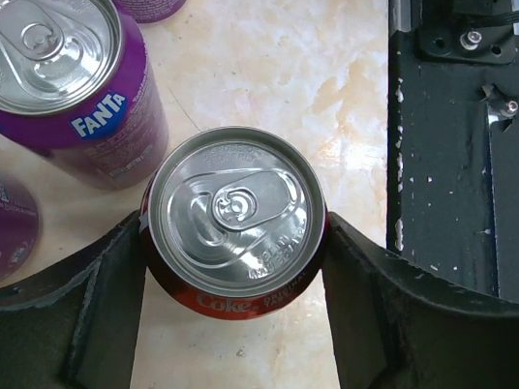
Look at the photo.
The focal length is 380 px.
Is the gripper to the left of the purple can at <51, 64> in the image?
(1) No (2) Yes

(1)

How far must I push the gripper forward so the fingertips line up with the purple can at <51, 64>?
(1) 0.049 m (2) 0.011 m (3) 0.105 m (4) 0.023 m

(4)

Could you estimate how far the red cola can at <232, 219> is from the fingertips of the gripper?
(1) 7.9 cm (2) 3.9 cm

(2)

